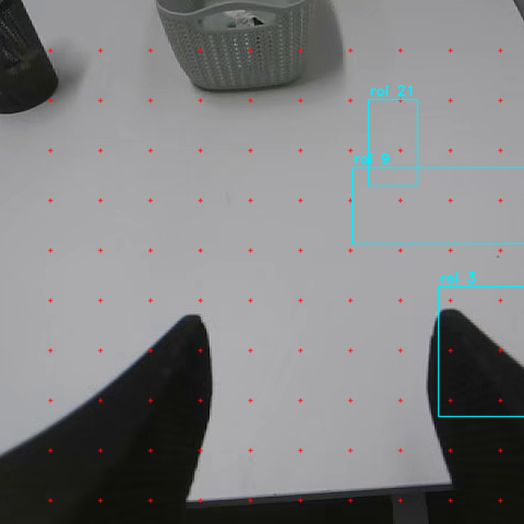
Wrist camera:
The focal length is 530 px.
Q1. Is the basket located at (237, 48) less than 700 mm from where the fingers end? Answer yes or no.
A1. yes

